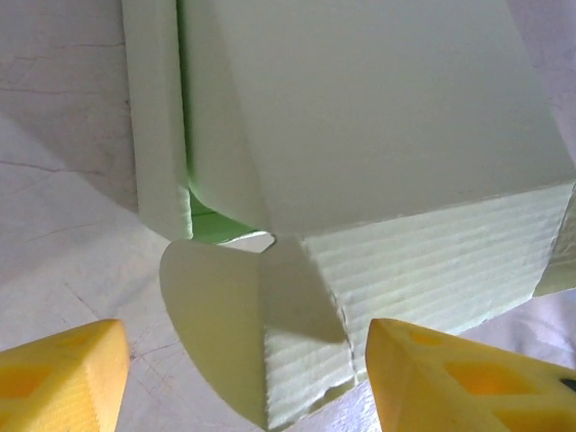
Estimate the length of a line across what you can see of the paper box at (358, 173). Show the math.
Real size ≈ 14.2 cm
Opposite edges: (139, 191), (567, 156)
Apparent size = √((567 - 139)² + (191 - 156)²) = 429 px
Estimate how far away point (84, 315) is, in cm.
13.6
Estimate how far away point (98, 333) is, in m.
0.08
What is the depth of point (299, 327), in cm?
8.2
